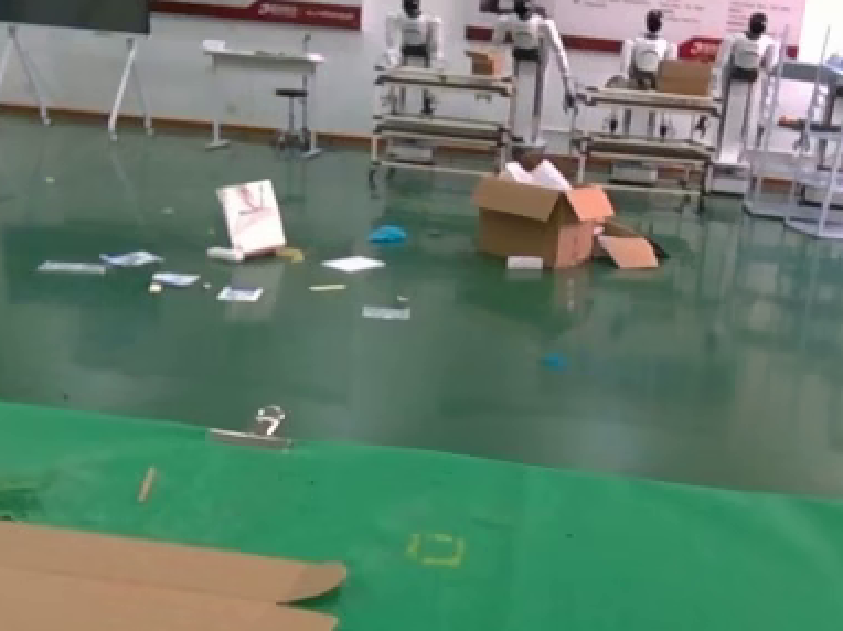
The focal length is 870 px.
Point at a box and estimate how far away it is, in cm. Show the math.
Pixel: (526, 219)
Endpoints: (479, 217), (593, 230)
Size in the image = √((593 − 479)² + (230 − 217)²) = 115 px
Real size ≈ 58.6 cm
Distance from the camera = focal length × real size ÷ size in the image = 870 × 58.6 ÷ 115 = 443.3 cm
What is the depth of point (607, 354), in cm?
325.2
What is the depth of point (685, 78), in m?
5.51
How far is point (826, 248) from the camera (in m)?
4.87
